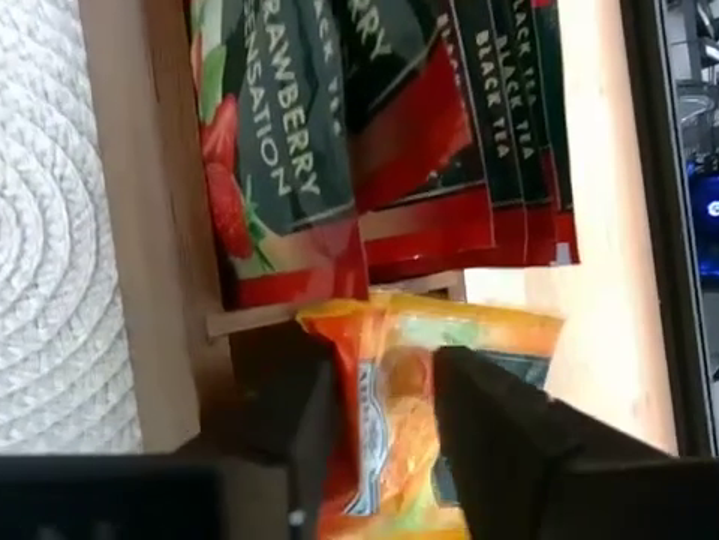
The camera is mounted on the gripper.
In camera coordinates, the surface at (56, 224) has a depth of 0.11 m.
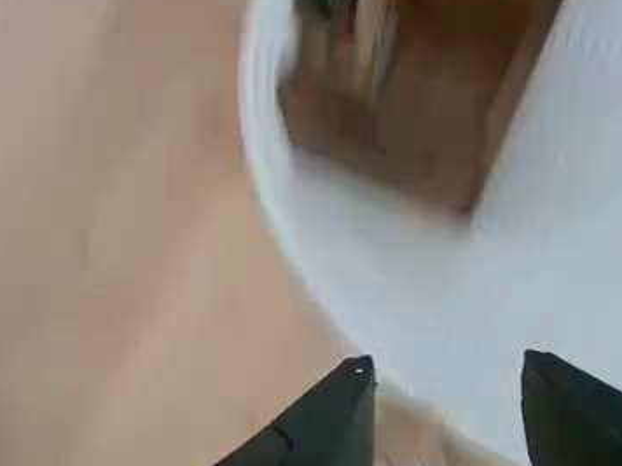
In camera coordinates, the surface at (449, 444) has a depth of 0.20 m.
